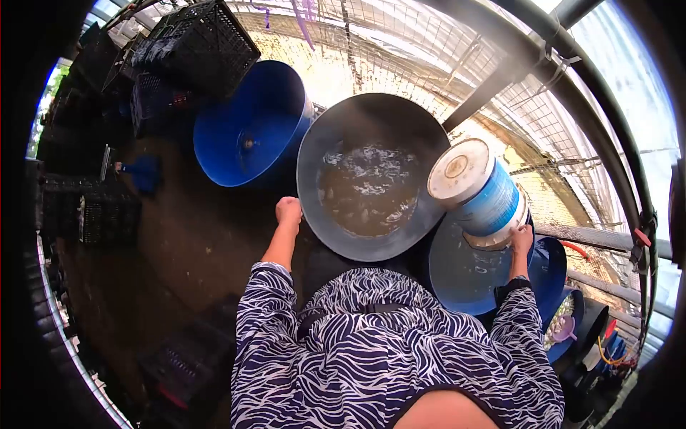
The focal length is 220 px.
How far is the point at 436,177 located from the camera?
2.089 feet

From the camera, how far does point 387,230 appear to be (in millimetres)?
1106

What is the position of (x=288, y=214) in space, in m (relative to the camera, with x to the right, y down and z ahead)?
(-0.146, 0.003, 0.477)

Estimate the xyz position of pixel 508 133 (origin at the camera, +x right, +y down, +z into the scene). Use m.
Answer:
(1.468, -0.755, 1.596)

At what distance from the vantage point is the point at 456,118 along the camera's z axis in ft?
2.050

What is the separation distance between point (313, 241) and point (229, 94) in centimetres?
75.0

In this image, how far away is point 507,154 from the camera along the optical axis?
1635 millimetres

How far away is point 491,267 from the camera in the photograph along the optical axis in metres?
0.863

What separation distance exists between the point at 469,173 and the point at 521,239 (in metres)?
0.232

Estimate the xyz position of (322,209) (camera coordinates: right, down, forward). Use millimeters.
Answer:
(-156, -19, 1099)

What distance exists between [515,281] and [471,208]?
23.2 centimetres

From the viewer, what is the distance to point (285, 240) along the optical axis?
1.406 feet

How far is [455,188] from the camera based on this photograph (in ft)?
1.719

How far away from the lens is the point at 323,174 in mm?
1084

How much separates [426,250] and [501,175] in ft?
1.215

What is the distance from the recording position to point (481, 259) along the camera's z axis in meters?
0.872
